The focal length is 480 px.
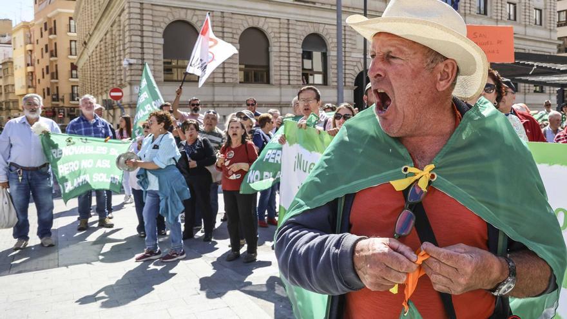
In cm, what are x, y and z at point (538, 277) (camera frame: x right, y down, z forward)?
(82, 38, 155)

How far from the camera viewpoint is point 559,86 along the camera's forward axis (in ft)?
54.7

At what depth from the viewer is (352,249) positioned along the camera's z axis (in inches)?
56.0

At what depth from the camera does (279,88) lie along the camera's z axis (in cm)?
2733

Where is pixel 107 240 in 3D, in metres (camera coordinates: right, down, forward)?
(-2.72, 1.25, 7.43)

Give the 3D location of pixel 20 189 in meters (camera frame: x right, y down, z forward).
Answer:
(-3.72, 0.42, 6.78)

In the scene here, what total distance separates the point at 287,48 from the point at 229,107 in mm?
4985

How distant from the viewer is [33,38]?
7106 centimetres

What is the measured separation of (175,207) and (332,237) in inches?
198

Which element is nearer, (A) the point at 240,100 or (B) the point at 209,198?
(B) the point at 209,198

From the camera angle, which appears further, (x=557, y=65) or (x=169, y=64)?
(x=169, y=64)

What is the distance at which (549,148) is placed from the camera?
3.23m

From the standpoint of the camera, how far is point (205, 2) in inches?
980

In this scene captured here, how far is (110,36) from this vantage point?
29.7 metres

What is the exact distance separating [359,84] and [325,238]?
1167 inches

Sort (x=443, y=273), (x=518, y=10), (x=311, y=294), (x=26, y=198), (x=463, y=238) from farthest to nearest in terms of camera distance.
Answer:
(x=518, y=10) → (x=26, y=198) → (x=311, y=294) → (x=463, y=238) → (x=443, y=273)

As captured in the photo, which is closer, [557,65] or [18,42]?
[557,65]

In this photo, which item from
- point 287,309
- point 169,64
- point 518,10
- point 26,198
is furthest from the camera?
point 518,10

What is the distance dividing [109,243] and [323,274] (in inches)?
255

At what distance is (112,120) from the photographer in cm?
3144

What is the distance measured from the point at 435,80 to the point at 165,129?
17.0ft

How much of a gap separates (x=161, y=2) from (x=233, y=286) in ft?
70.7

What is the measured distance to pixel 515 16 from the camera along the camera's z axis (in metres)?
38.6
